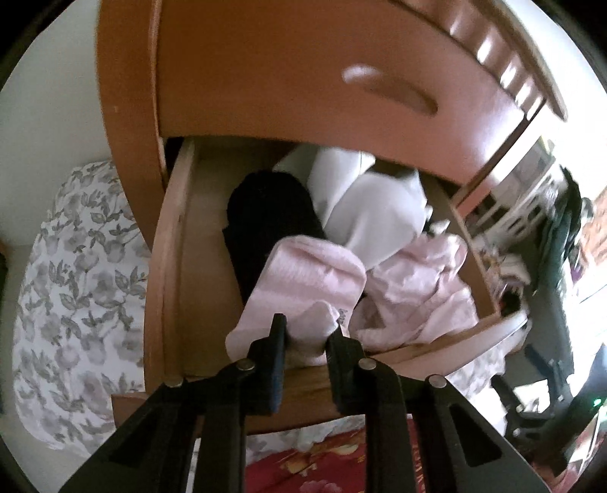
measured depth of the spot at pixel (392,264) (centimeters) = 20.0
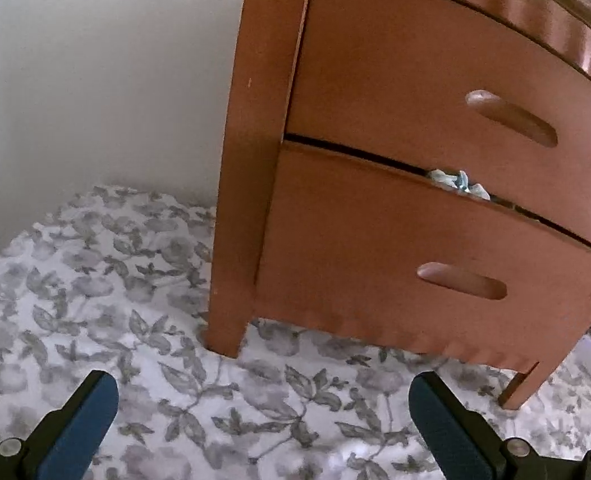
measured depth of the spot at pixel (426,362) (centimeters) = 45.2
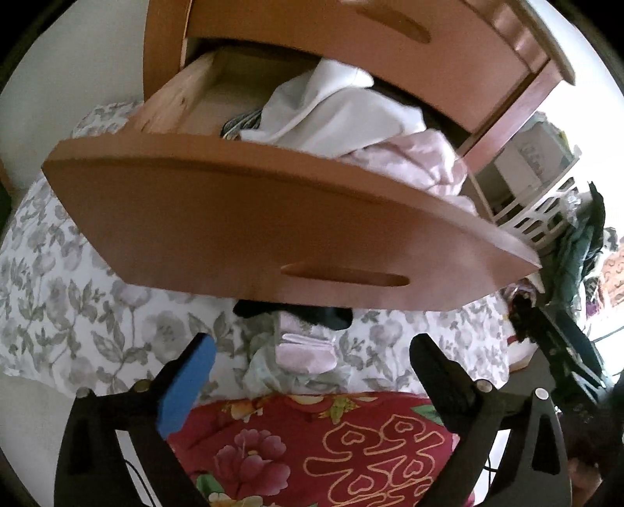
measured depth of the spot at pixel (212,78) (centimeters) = 23.3
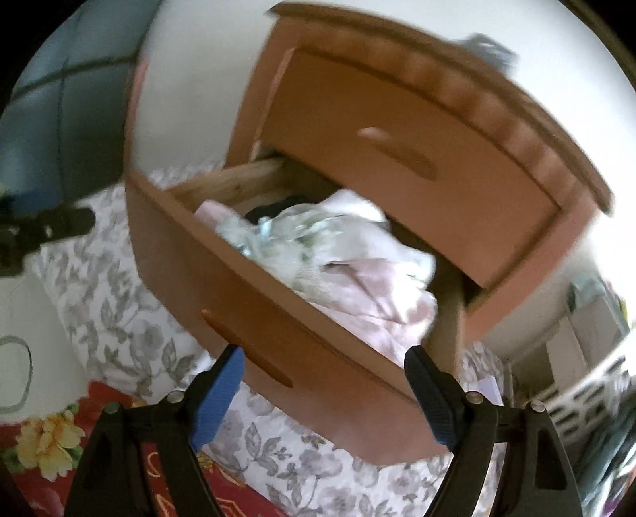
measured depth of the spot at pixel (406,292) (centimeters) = 21.4
